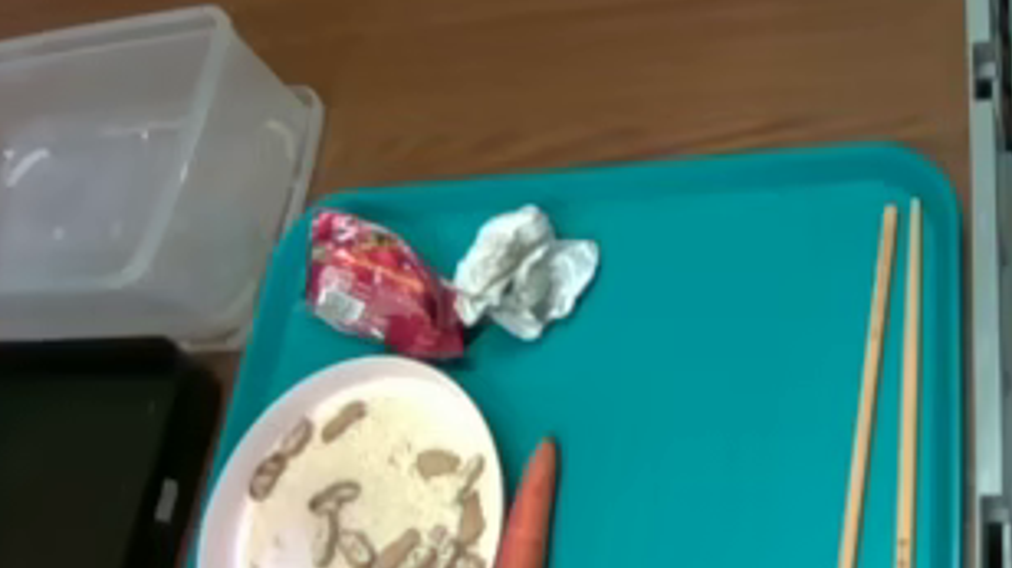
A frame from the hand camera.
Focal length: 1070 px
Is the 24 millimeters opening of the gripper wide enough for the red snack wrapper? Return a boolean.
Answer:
false
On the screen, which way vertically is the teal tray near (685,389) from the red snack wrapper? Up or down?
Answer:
down
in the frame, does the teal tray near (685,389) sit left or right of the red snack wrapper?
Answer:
right
